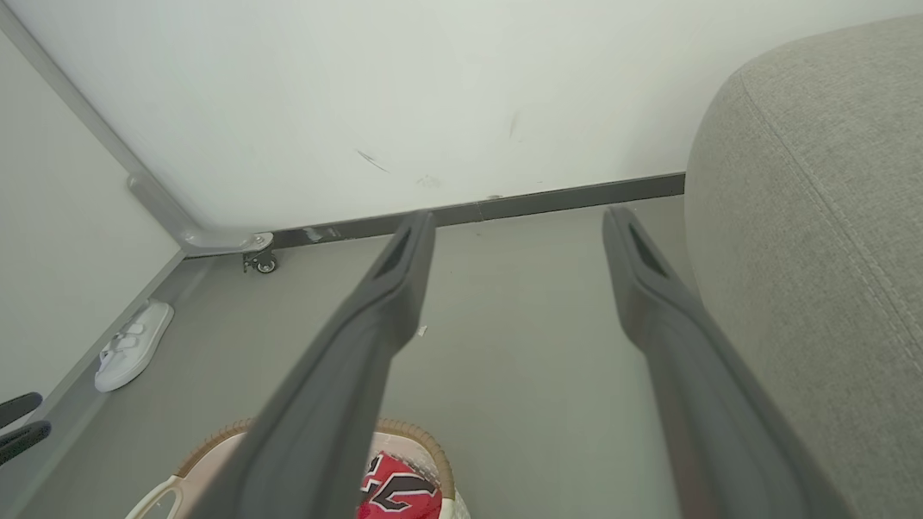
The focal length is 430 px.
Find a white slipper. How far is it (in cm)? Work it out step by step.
Pixel: (133, 334)
Endpoints: (118, 333), (149, 362)
Apparent size = sqrt((149 - 118)^2 + (362 - 333)^2) = 42 px
Physical size: about 7.4 cm
Depth = focal length * physical size / apparent size = 430 * 7.4 / 42 = 75.8 cm
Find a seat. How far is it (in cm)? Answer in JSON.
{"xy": [874, 200], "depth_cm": 20.9}
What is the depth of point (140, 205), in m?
0.787
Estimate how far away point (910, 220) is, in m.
0.192
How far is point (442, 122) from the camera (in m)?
0.678
